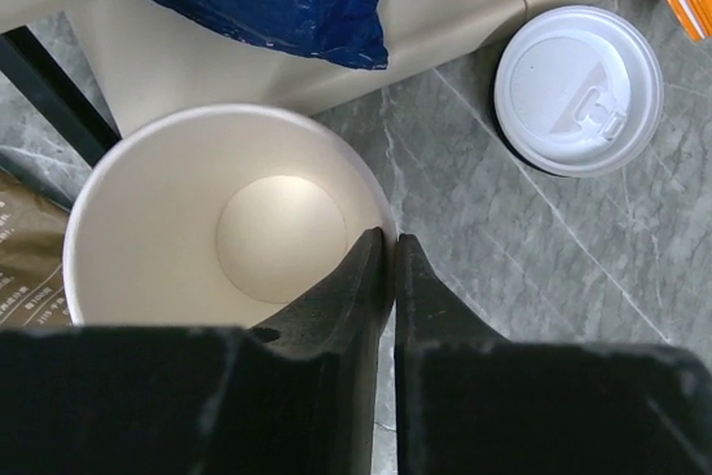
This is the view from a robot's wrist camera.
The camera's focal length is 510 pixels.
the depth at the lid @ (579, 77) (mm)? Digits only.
283

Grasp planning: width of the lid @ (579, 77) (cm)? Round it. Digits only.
9

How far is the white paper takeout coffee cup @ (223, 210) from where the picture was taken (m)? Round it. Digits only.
0.18

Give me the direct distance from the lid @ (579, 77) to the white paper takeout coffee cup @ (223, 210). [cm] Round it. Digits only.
20

